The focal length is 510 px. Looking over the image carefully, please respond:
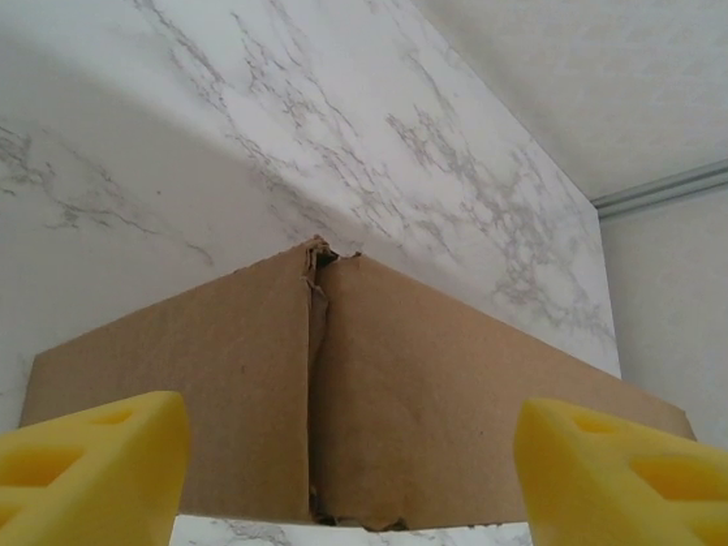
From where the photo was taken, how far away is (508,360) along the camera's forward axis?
0.453ft

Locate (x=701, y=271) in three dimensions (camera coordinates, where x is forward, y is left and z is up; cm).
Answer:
(78.5, -51.3, 0.2)

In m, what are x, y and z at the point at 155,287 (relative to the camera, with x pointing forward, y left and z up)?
(0.237, 0.098, -0.007)

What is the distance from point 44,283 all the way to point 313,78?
23.5cm

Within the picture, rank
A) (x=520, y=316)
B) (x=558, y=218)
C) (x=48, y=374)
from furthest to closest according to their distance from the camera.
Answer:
(x=558, y=218)
(x=520, y=316)
(x=48, y=374)

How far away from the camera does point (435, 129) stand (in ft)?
1.599

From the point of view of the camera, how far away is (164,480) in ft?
0.277

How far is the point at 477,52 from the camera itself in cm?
60.6

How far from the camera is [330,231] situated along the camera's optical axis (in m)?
0.340

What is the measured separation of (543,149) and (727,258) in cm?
31.6

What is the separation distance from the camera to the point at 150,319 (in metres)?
0.137

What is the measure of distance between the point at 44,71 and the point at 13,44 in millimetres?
14

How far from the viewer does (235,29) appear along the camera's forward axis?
314mm

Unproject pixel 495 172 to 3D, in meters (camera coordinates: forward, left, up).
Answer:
(0.575, -0.148, 0.113)

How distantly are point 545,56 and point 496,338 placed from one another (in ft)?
1.894

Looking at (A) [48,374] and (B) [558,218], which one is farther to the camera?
(B) [558,218]

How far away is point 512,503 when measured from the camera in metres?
0.117

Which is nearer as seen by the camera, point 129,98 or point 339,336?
point 339,336

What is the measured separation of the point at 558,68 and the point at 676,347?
1.483ft

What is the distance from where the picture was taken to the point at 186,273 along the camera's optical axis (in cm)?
25.1

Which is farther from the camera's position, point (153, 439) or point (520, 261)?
point (520, 261)

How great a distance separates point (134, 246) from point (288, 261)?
6.30 inches

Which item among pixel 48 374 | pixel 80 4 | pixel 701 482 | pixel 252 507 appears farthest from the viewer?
pixel 80 4
